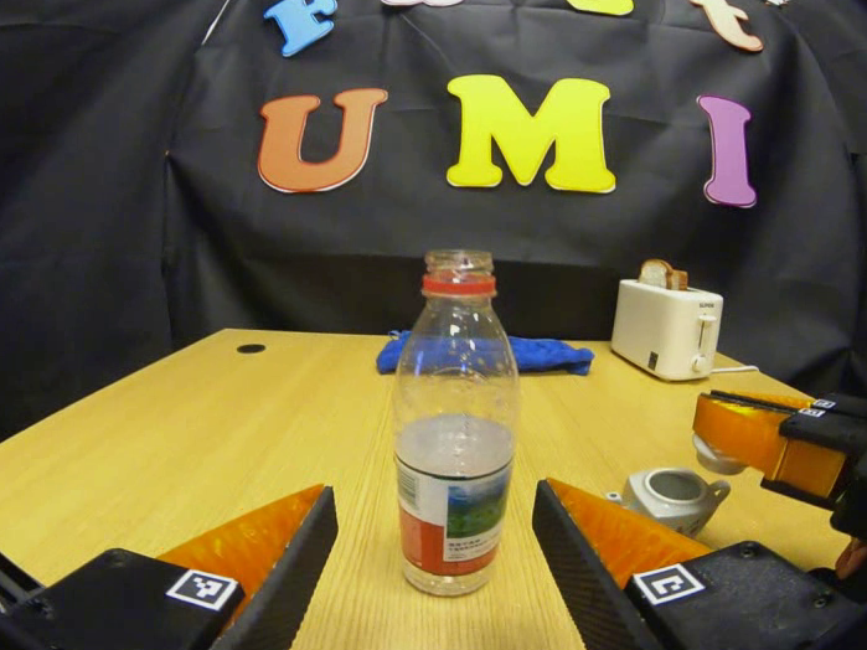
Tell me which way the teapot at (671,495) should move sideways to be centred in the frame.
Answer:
left
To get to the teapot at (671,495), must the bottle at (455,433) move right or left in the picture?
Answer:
right
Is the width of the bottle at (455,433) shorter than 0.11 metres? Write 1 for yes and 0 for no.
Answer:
1
